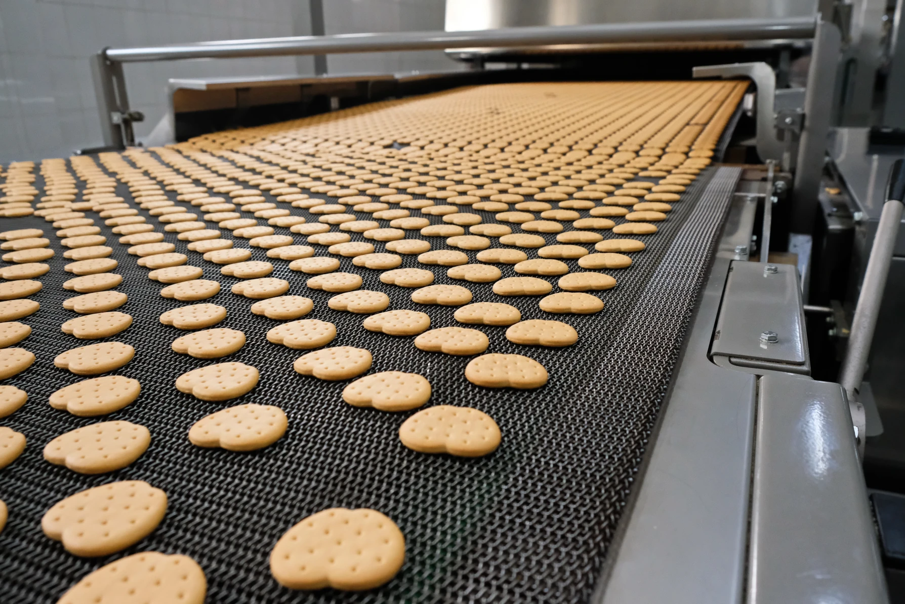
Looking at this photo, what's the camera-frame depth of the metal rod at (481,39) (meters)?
1.324

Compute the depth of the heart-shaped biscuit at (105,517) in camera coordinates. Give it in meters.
0.396

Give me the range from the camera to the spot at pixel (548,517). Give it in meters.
0.394

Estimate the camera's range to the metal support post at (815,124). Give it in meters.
1.159

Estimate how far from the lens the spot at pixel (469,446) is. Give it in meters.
0.435

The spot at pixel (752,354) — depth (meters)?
0.529

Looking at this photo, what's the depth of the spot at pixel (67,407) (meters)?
0.492

